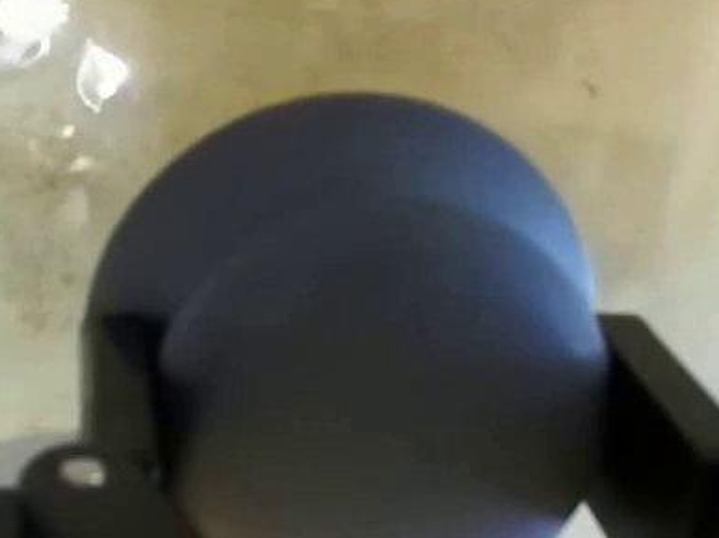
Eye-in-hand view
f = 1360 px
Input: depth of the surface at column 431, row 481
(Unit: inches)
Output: 6.2
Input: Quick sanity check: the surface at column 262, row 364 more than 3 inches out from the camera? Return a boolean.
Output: True
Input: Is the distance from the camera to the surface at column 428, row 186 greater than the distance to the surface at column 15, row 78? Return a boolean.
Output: False
